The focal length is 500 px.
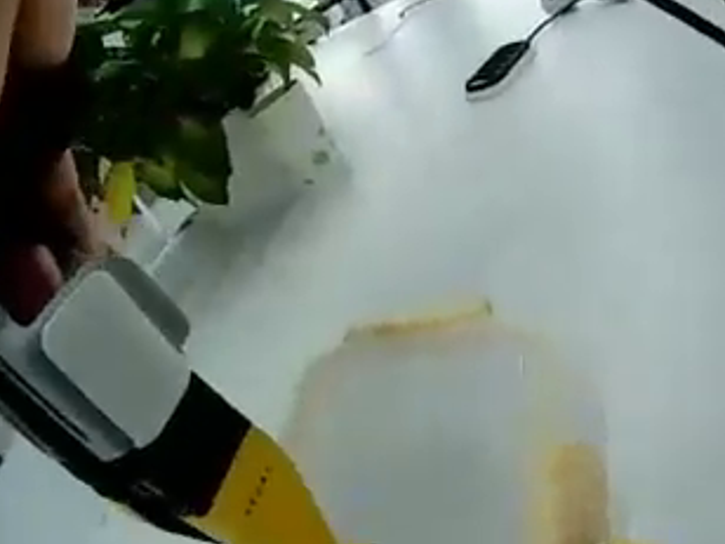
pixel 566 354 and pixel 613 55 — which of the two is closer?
pixel 566 354

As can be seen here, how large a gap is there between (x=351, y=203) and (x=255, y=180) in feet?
0.41

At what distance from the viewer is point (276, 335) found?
38.3 cm

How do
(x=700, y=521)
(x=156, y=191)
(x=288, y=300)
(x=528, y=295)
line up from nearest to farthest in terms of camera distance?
(x=700, y=521), (x=528, y=295), (x=288, y=300), (x=156, y=191)

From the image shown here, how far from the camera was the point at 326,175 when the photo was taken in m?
0.56

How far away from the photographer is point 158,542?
0.30 meters

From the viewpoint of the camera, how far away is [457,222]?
34.9cm

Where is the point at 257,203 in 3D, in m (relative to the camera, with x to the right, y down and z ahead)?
(-0.119, -0.076, 0.549)

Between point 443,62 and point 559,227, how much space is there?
0.46m

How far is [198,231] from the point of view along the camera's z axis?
0.72m

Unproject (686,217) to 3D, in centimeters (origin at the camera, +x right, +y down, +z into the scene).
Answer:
(17.6, -3.4, 23.3)

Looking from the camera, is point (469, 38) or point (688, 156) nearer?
point (688, 156)

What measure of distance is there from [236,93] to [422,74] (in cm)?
29.5

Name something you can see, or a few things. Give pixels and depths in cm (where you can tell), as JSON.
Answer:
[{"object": "potted plant", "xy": [194, 88], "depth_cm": 44.2}, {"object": "black cable", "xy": [688, 17]}, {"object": "clear food container", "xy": [441, 535]}]

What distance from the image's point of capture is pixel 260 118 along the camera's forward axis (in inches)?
18.90

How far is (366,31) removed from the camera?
1.26m

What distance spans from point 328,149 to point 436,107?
13.2cm

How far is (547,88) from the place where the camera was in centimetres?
43.3
